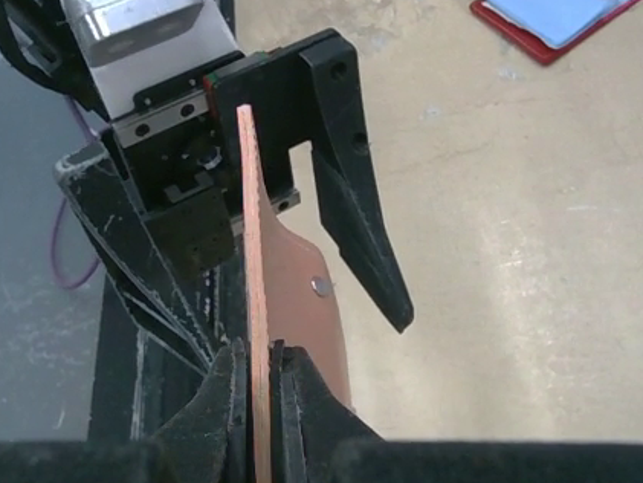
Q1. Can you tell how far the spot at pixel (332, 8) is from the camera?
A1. 68.3 cm.

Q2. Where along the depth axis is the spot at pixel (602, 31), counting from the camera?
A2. 54.0 cm.

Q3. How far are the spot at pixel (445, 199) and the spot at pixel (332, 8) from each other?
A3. 27.7 cm.

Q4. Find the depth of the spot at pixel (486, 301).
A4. 47.2 cm.

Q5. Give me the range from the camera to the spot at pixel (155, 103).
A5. 26.3 cm.

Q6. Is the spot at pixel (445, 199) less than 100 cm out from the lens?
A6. Yes.

